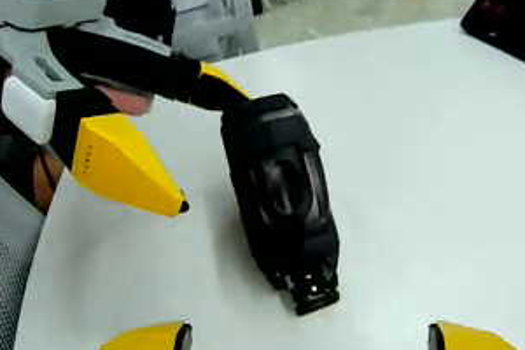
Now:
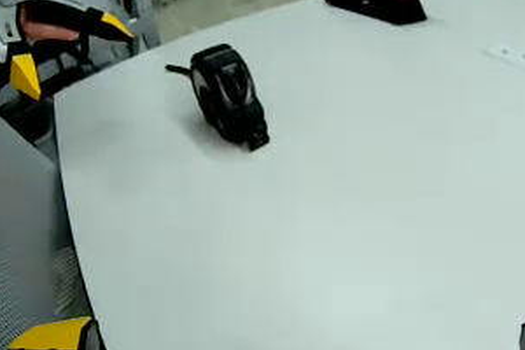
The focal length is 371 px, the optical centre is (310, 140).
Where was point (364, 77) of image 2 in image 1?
[521, 178]
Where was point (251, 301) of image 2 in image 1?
out of view
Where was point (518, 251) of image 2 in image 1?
out of view
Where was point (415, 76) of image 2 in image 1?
out of view
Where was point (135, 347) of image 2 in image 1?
out of view
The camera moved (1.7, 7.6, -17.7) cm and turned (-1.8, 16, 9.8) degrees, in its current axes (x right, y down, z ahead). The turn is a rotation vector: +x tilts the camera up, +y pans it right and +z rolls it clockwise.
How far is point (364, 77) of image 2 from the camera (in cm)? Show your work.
Same point in image 1: (521, 178)
Lens distortion: too large to triangulate
Depth by eye ≈ 44.5 cm
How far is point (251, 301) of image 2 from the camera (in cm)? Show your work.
Same point in image 1: out of view, so can't triangulate
Depth by eye ≈ 22.0 cm
